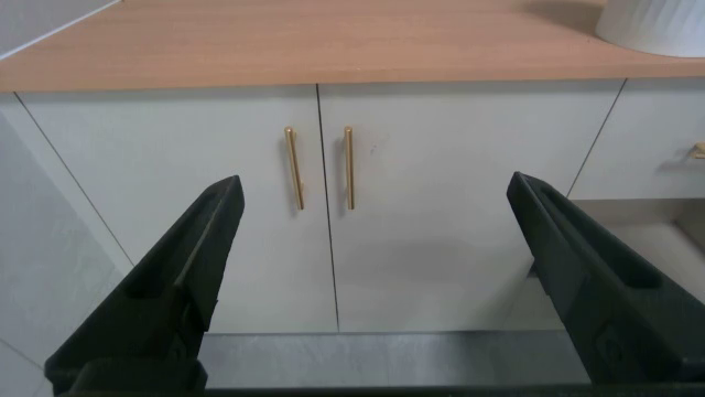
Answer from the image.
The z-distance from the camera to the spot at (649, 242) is 72.9 cm.
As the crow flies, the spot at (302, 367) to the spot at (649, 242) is 82.8 cm.
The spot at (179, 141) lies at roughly 48.2 cm from the camera.
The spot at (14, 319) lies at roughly 46.9 cm from the camera.
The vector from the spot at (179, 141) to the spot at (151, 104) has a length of 5.8 cm.
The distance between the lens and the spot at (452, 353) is 90.9 cm.
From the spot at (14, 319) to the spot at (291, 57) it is 50.0 cm.
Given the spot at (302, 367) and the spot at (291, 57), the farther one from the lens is the spot at (302, 367).
